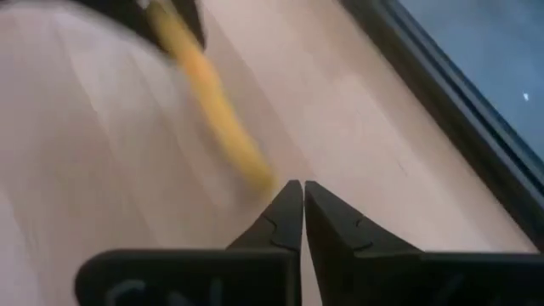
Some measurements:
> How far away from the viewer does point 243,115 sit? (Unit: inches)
Depth: 6.5 inches.
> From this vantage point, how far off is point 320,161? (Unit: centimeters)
It's about 16.5 centimeters away.
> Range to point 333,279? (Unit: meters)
That's 0.069 meters.
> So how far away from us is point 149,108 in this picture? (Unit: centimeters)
Close to 15.5 centimeters.
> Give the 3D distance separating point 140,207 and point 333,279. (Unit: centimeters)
approx 10.5 centimeters
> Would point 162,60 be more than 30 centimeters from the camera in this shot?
No.
